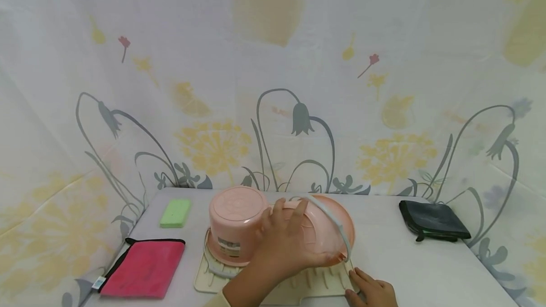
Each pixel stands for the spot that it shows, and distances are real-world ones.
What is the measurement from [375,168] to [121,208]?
2.531ft

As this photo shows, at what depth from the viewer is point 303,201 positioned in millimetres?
452

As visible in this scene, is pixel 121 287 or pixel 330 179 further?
pixel 330 179

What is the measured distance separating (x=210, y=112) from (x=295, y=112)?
0.239m

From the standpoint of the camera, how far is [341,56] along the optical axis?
1.744 ft

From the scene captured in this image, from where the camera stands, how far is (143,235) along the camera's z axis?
62.5 cm

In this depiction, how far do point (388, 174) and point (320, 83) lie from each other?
0.435 metres

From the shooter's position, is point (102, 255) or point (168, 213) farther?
point (168, 213)

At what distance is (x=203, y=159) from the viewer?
0.713 metres

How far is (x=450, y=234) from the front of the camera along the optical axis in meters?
0.636

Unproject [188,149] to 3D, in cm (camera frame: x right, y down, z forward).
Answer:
(-26.7, -1.4, 68.6)

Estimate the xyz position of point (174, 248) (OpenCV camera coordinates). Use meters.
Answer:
(-0.260, 0.280, 0.570)

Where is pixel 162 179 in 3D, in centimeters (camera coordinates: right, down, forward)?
(-40.7, 10.8, 79.4)

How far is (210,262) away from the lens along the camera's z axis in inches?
21.87

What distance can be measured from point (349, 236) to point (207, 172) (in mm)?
493

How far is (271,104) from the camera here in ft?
1.976

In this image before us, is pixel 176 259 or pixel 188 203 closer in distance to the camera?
pixel 176 259

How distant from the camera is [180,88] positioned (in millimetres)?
566

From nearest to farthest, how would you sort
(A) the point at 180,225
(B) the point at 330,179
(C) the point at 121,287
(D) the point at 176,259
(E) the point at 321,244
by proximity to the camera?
(E) the point at 321,244
(C) the point at 121,287
(D) the point at 176,259
(A) the point at 180,225
(B) the point at 330,179

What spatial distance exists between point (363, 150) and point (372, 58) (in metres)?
0.296

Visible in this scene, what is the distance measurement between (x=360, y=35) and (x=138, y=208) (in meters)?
0.787

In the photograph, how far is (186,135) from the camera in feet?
2.145

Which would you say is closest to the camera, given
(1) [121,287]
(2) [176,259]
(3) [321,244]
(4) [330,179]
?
(3) [321,244]
